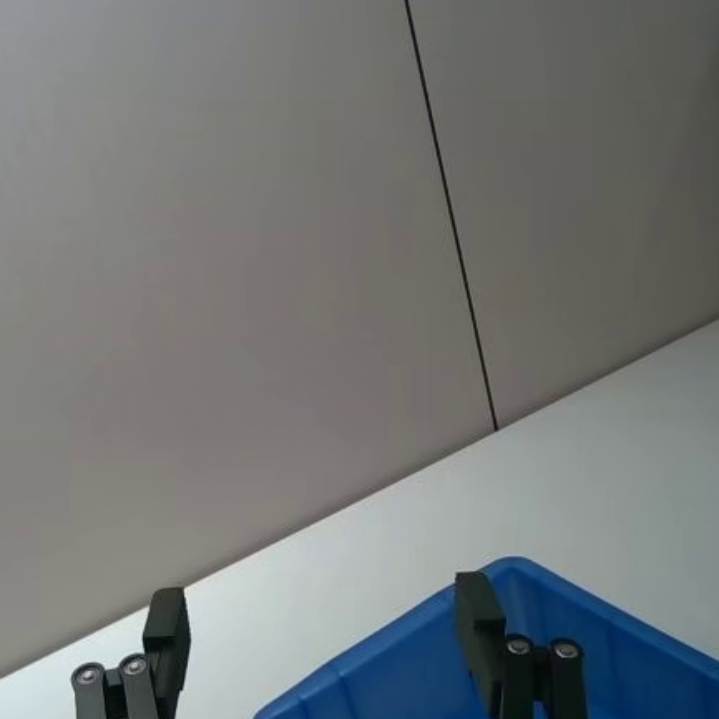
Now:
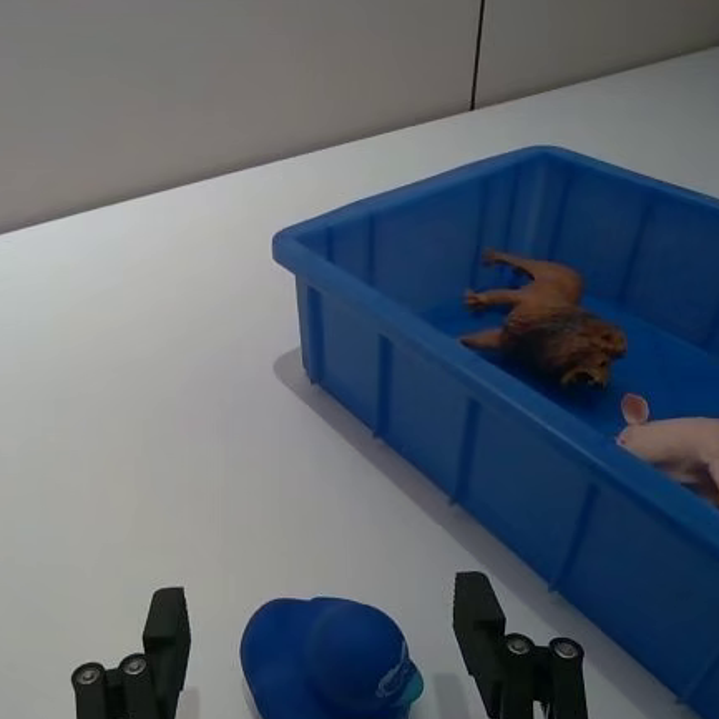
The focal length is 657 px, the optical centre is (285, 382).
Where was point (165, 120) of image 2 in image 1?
[207, 514]
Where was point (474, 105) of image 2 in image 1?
[496, 424]
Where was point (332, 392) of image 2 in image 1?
out of view
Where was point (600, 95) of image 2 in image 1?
[620, 391]
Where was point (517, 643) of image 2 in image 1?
on the gripper
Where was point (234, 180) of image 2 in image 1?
[275, 552]
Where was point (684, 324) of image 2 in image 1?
out of view
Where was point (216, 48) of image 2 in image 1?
[243, 449]
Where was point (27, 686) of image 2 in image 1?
out of view
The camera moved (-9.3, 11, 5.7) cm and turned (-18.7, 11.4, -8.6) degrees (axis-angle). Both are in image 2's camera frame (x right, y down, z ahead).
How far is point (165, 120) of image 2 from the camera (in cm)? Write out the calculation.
Match in image 1: (207, 514)
Lens distortion: small
Without the rotation = (207, 514) rotated by (18.7, -11.4, 8.6) degrees = (67, 275)
Parallax in y = 275 - 120 = 155 px
Pixels from centre = 275 - 382 = -107 px
Depth = (focal length * move down - pixels from centre * move ahead) / parallax = (657 * 11 - (-107) * 5.7) / 155 = (7227 - (-609.9)) / 155 = 7836.9 / 155 = 50.6 cm
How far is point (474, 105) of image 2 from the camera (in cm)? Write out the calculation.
Match in image 1: (496, 424)
Lens distortion: small
Without the rotation = (496, 424) rotated by (18.7, -11.4, 8.6) degrees = (369, 230)
Parallax in y = 230 - 105 = 125 px
Pixels from centre = 230 - 382 = -152 px
Depth = (focal length * move down - pixels from centre * move ahead) / parallax = (657 * 11 - (-152) * 5.7) / 125 = (7227 - (-866.4)) / 125 = 8093.4 / 125 = 64.7 cm
